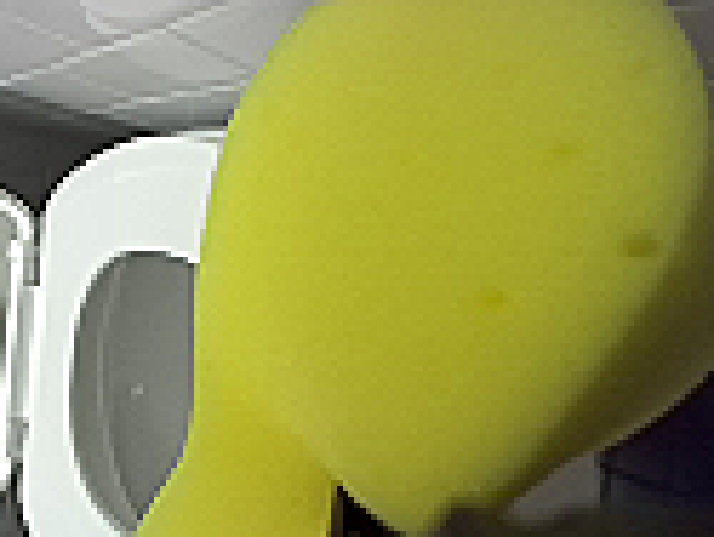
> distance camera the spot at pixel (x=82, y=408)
approx. 43.6 centimetres
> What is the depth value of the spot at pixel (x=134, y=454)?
approx. 46.4 centimetres
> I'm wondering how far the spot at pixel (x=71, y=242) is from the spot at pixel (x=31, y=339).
approx. 10.5 centimetres
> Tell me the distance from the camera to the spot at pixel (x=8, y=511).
approx. 73.7 centimetres
